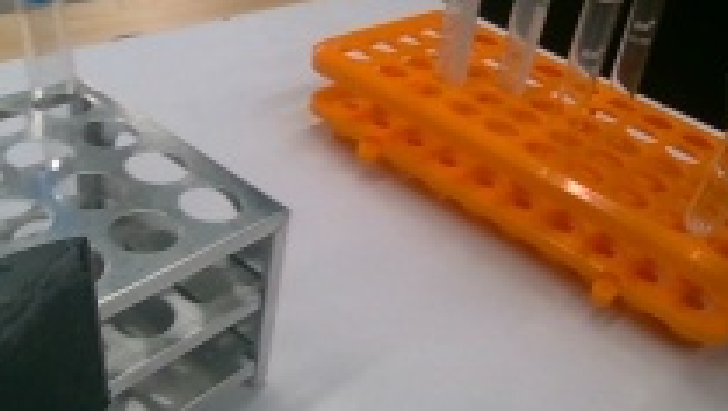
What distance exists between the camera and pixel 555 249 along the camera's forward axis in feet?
1.10

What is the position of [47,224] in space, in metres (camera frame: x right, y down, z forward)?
(-0.083, 0.005, 0.200)

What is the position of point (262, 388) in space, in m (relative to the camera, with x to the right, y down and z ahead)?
(-0.035, 0.064, 0.263)

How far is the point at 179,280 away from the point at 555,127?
224 mm

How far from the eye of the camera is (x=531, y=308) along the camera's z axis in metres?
0.33

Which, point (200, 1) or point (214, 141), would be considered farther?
point (200, 1)

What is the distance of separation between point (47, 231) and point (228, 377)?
79mm

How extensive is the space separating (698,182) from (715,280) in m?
0.07

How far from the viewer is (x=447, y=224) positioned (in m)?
0.37

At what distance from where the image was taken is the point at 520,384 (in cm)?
28.7

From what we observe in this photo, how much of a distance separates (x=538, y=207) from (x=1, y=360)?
30.7cm

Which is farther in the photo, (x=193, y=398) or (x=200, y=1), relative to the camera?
(x=200, y=1)

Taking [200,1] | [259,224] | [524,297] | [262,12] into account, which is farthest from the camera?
[200,1]

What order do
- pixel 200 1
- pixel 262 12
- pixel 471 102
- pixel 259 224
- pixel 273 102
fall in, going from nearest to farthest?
1. pixel 259 224
2. pixel 471 102
3. pixel 273 102
4. pixel 262 12
5. pixel 200 1

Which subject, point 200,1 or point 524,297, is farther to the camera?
point 200,1

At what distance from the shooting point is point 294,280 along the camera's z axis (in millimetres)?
314

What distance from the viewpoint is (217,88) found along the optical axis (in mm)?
442

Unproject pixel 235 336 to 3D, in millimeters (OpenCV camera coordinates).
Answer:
(-43, 44, 253)

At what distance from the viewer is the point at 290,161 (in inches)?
15.36

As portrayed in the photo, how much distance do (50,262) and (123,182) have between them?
14.3 centimetres

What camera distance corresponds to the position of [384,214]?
1.200ft

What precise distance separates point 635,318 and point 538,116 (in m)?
0.11

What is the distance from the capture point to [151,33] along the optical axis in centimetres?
53.5
